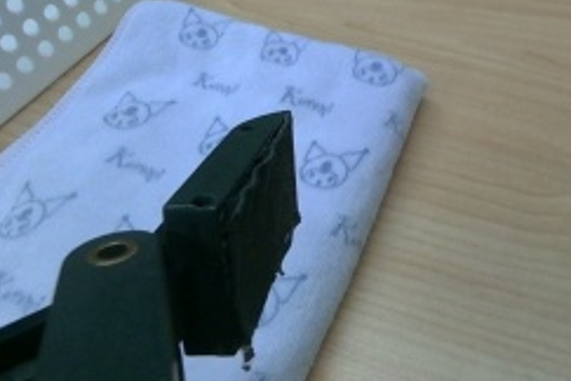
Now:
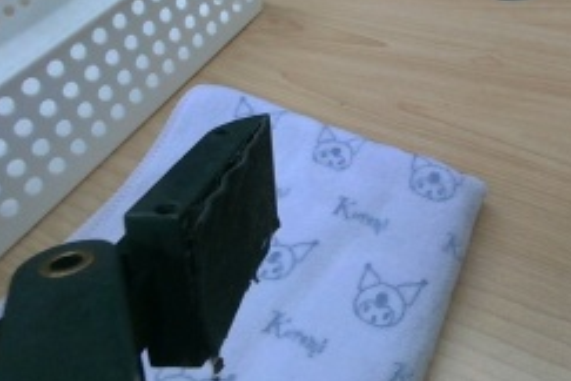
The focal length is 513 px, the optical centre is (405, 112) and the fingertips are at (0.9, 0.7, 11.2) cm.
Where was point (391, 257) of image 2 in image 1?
[336, 134]
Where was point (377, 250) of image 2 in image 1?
[322, 130]
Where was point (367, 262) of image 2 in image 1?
[313, 139]
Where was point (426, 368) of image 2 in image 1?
[369, 225]
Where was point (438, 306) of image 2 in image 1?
[380, 173]
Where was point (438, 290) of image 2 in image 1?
[379, 159]
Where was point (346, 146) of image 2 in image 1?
[292, 46]
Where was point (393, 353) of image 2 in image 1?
[337, 208]
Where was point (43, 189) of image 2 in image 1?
out of view
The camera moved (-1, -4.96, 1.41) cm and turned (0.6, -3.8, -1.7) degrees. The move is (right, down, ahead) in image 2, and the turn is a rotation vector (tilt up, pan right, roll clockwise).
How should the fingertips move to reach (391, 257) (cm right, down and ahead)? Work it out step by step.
Match in image 1: (336, 134)
Lens distortion: small
Corrected for the turn = (336, 134) rotated by (-0.6, 3.8, 1.7) degrees = (370, 138)
Disparity in y = 138 - 257 = -119 px
Pixels from centre = 138 - 112 = 26 px
Depth = (focal length × move down - pixels from centre × move ahead) / disparity = (513 × (-4.96) - 26 × 1.41) / (-119) = (-2544.48 - 36.66) / (-119) = -2581.14 / (-119) = 21.7 cm
Right of the camera = (x - centre x) × depth / focal length = (391 - 405) × 21.7 / 513 = -0.6 cm
Down from the camera = (y - centre y) × depth / focal length = (257 - 112) × 21.7 / 513 = 6.1 cm
Offset = (right, down, depth) - fingertips = (-0.6, 6.1, 21.7) - (0.9, 0.7, 11.2) = (-1.5, 5.4, 10.5) cm
Between the fingers? no
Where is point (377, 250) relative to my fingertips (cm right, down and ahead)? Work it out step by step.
Match in image 1: (322, 130)
Lens distortion: small
Corrected for the turn = (322, 130) rotated by (-0.6, 3.8, 1.7) degrees = (356, 133)
Disparity in y = 133 - 250 = -117 px
Pixels from centre = 133 - 112 = 21 px
Depth = (focal length × move down - pixels from centre × move ahead) / disparity = (513 × (-4.96) - 21 × 1.41) / (-117) = (-2544.48 - 29.61) / (-117) = -2574.09 / (-117) = 22.0 cm
Right of the camera = (x - centre x) × depth / focal length = (377 - 405) × 22.0 / 513 = -1.2 cm
Down from the camera = (y - centre y) × depth / focal length = (250 - 112) × 22.0 / 513 = 5.9 cm
Offset = (right, down, depth) - fingertips = (-1.2, 5.9, 22.0) - (0.9, 0.7, 11.2) = (-2.1, 5.2, 10.8) cm
Between the fingers? no
